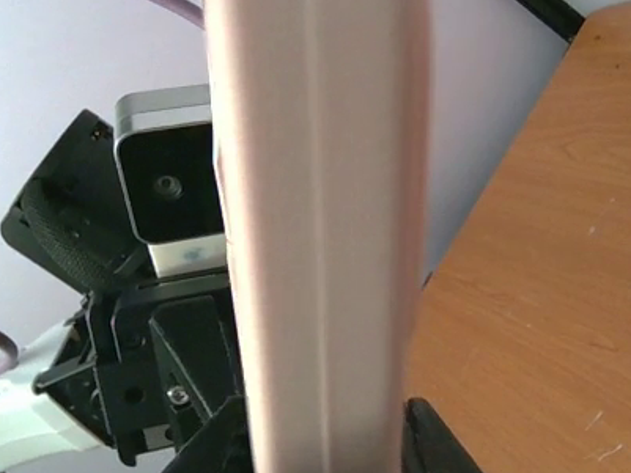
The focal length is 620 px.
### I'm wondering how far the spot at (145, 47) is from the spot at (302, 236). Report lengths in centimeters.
73.6 cm

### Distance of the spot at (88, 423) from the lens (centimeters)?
33.5 cm

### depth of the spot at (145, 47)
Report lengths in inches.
28.6 in

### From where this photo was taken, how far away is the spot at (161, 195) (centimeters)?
18.6 cm

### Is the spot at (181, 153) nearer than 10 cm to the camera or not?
no

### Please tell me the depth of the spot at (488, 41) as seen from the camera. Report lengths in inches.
32.8 in

